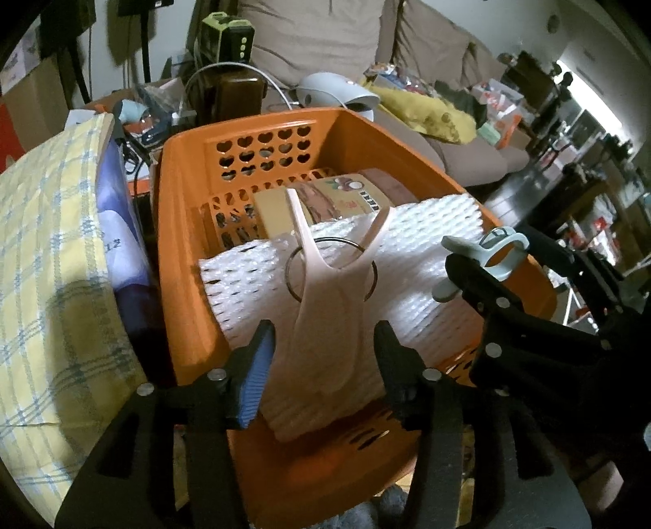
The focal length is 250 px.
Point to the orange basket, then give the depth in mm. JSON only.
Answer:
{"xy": [179, 227], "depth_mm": 142}

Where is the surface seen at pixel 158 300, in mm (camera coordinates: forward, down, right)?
(139, 25, -109)

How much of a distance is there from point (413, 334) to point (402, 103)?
76.0 centimetres

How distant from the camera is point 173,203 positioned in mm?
149

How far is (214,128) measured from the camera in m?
0.238

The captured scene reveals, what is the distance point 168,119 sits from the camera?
387mm

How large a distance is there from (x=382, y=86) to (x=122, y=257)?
84.8 cm

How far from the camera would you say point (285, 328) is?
5.09 inches

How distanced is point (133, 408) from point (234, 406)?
3.5 centimetres

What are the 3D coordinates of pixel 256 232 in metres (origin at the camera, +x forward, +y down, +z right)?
(0.245, -0.029, -0.067)

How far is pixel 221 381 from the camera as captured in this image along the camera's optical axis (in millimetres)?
72

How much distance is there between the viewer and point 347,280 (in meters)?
0.132

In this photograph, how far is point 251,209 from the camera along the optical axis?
27.2 cm

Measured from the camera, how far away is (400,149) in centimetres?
23.3

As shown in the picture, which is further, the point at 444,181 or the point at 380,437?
the point at 444,181

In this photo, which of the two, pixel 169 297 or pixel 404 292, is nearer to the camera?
pixel 169 297

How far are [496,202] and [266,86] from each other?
5.878 feet

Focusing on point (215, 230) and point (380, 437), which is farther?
point (215, 230)
